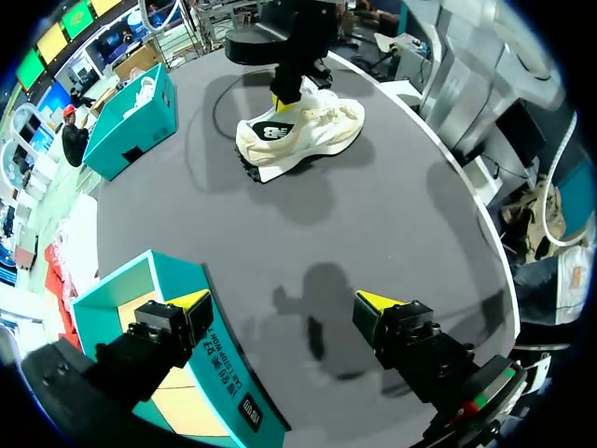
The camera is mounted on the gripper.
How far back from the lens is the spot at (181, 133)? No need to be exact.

approximately 45 centimeters

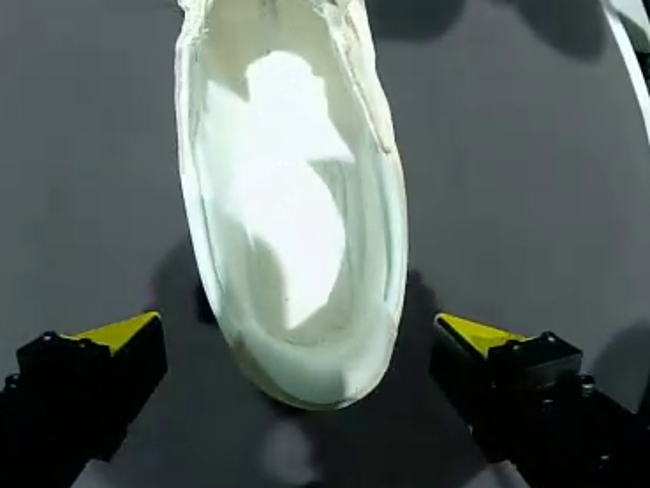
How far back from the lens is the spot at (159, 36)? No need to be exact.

approximately 20 centimeters

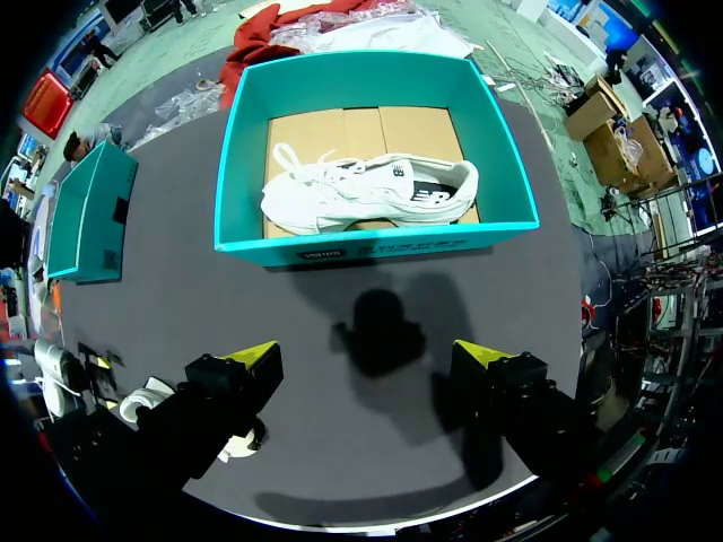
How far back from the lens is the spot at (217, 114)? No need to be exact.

approximately 39 centimeters

